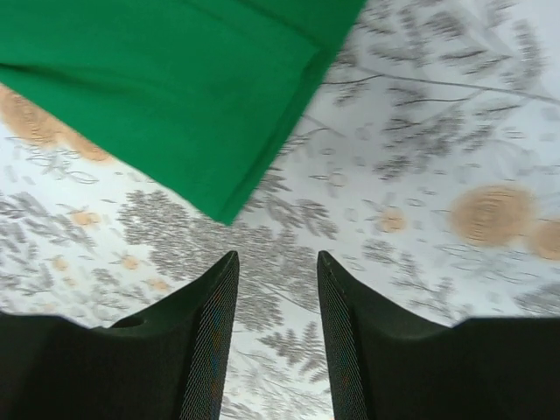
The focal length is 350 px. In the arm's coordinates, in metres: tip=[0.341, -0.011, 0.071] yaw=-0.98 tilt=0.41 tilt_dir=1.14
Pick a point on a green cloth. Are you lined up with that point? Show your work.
Green cloth: at (193, 89)
Going straight down, the gripper lands at: (301, 193)
Gap right in the picture ≈ -0.058 m
Gap up in the picture ≈ 0.058 m
Picture right, in the arm's axes = (cos(yaw), sin(yaw)) = (cos(-0.98), sin(-0.98)) = (0.557, -0.830)
Picture up, in the arm's axes = (-sin(yaw), cos(yaw)) = (0.830, 0.557)
Move = gap right × picture right + gap up × picture up = -0.058 × (0.557, -0.830) + 0.058 × (0.830, 0.557) = (0.016, 0.080) m
Goal = tip + move = (0.341, -0.011) + (0.016, 0.080) = (0.357, 0.069) m
Distance to move = √(0.016² + 0.080²) = 0.082 m
Lined up (within 0.02 m)? 0.082 ≥ 0.02, so no
